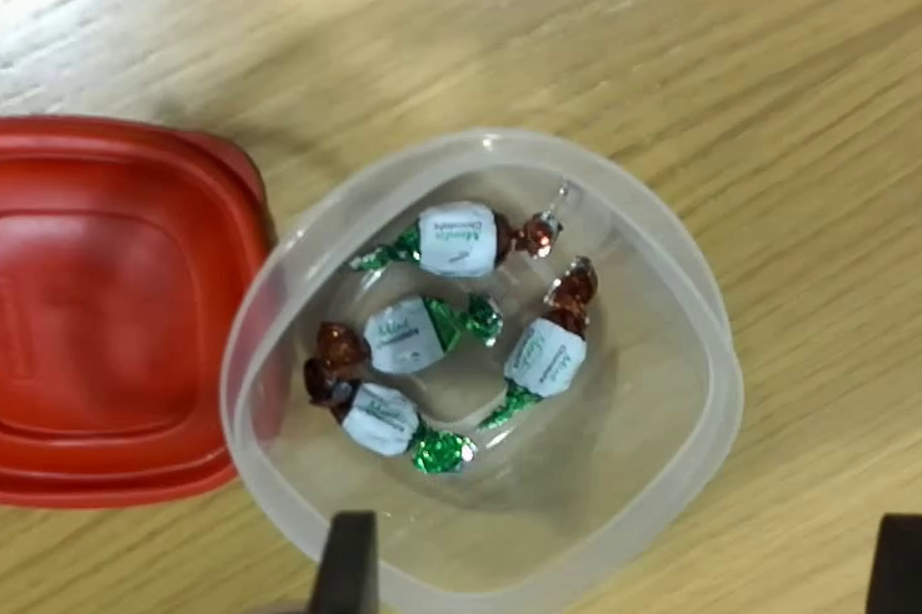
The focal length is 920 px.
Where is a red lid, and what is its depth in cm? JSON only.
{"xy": [68, 328], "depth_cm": 26.3}
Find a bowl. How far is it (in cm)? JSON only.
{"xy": [722, 365], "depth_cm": 22.7}
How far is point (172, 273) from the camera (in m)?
0.260
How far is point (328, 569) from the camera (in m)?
0.134
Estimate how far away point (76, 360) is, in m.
0.268
